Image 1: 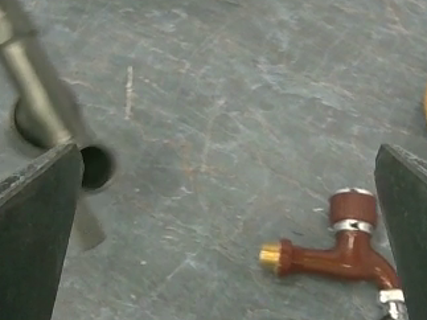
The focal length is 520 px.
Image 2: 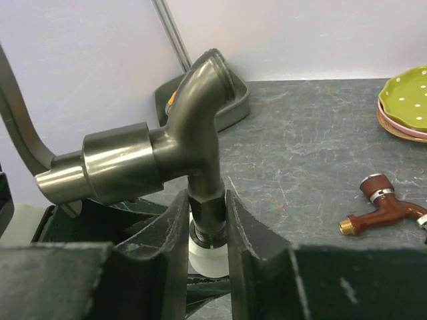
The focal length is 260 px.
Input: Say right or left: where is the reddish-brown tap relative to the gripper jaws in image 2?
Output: Right
